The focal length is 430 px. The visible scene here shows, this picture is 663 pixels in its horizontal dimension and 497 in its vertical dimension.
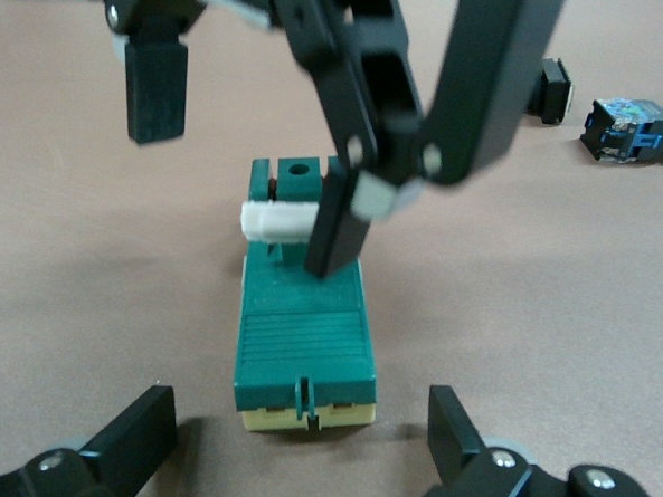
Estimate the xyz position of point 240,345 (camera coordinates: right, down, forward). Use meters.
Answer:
(-0.029, 0.031, 0.137)

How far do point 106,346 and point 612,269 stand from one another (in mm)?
231

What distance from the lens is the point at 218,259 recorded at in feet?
0.690

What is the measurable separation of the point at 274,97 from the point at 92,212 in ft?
0.592

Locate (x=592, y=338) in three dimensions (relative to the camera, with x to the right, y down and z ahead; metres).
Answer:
(0.107, 0.037, 0.178)

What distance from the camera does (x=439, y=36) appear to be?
0.493 m

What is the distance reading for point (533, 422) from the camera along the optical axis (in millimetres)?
151

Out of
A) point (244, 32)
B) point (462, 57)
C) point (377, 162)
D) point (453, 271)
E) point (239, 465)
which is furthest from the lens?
point (244, 32)

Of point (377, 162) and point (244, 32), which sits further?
point (244, 32)

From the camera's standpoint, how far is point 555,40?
1.603 feet

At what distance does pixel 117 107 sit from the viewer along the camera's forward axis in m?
0.337

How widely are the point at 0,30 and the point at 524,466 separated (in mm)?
638

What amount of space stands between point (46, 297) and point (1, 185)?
11.2 cm

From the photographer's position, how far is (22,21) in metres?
0.508

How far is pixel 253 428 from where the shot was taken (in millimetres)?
144

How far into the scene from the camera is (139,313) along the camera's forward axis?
0.606ft

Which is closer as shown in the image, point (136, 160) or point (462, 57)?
point (462, 57)
